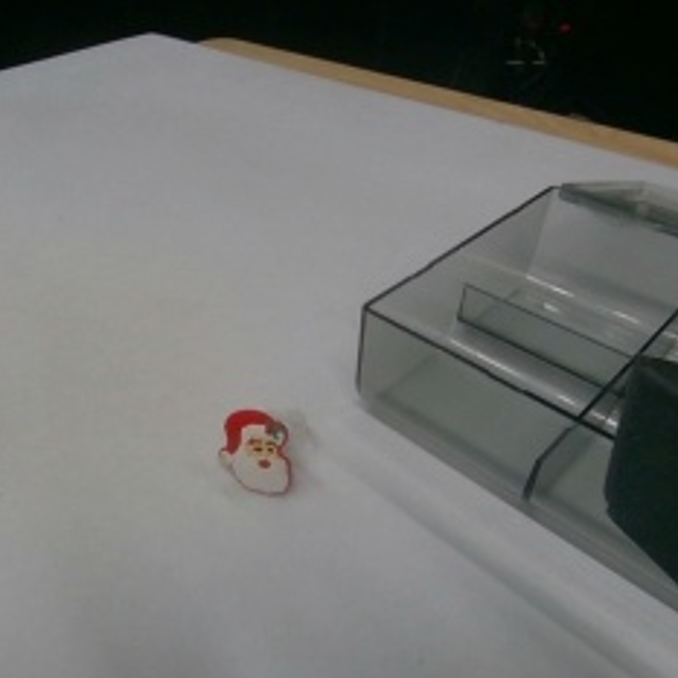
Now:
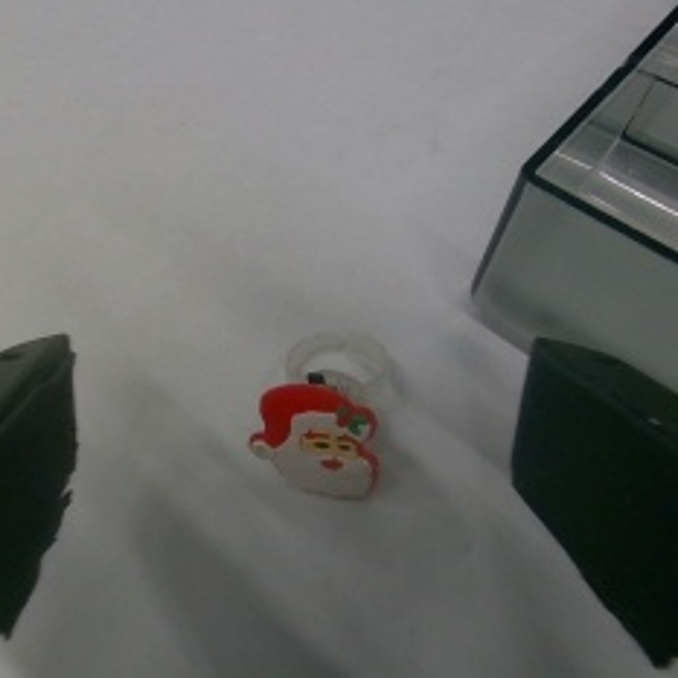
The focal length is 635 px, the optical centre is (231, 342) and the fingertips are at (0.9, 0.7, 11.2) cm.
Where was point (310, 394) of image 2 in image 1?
[251, 413]
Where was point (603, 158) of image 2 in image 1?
[450, 329]
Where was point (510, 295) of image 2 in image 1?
[389, 398]
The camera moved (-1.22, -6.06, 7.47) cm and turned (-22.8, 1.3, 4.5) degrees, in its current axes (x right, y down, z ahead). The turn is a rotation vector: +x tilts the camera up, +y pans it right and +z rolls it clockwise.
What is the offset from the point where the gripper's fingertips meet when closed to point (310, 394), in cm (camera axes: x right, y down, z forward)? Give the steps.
Match in image 1: (251, 413)
Lens distortion: small
Corrected for the turn = (251, 413) rotated by (22.8, -1.3, -4.5) degrees = (232, 154)
Shift in y = 154 - 394 = -240 px
Pixels from centre = 154 - 342 = -188 px
Depth = (focal length * move down - pixels from centre * move ahead) / shift = (635 * (-6.06) - (-188) * 7.47) / (-240) = (-3848.1 - (-1404.36)) / (-240) = -2443.74 / (-240) = 10.2 cm
Right of the camera = (x - centre x) * depth / focal length = (310 - 231) * 10.2 / 635 = 1.3 cm
Down from the camera = (y - centre y) * depth / focal length = (394 - 342) * 10.2 / 635 = 0.8 cm
Offset = (right, down, depth) - fingertips = (1.3, 0.8, 10.2) - (0.9, 0.7, 11.2) = (0.4, 0.1, -1.0) cm
If I closed now, would that point be between the fingertips? yes
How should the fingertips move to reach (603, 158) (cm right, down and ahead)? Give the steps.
Match in image 1: (450, 329)
Lens distortion: small
Corrected for the turn = (450, 329) rotated by (22.8, -1.3, -4.5) degrees = (442, 42)
Shift in x = 442 - 603 = -161 px
Pixels from centre = 442 - 231 = 211 px
Depth = (focal length * move right - pixels from centre * move ahead) / shift = (635 * (-1.22) - 211 * 7.47) / (-161) = (-774.7 - 1576.17) / (-161) = -2350.87 / (-161) = 14.6 cm
Right of the camera = (x - centre x) * depth / focal length = (603 - 231) * 14.6 / 635 = 8.6 cm
Down from the camera = (y - centre y) * depth / focal length = (158 - 342) * 14.6 / 635 = -4.2 cm
Offset = (right, down, depth) - fingertips = (8.6, -4.2, 14.6) - (0.9, 0.7, 11.2) = (7.7, -4.9, 3.4) cm
If I closed now, would that point be between the fingertips? no
